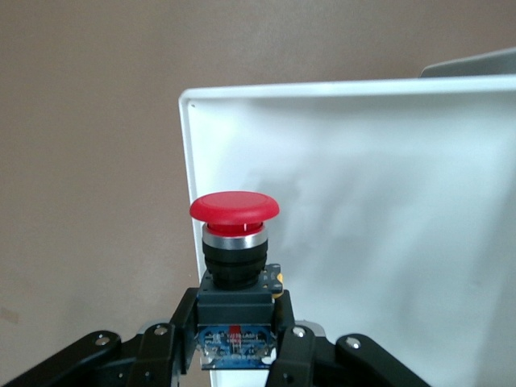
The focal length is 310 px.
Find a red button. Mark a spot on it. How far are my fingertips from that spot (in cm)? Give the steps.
Where the fingertips would meet: pixel (239, 308), depth ≈ 16.4 cm
Red button: pixel (231, 213), depth ≈ 12.9 cm
Ahead = object depth - fingertip depth = 12.9 - 16.4 = -3.5 cm
Right of the fingertips ≈ -0.1 cm
Down from the fingertips ≈ -5.2 cm
Distance = √(ahead² + right² + down²) = √((-3.5)² + (-0.1)² + (-5.2)²) = 6.3 cm
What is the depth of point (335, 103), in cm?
18.0
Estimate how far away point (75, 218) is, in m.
0.401
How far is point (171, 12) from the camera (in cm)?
30.6
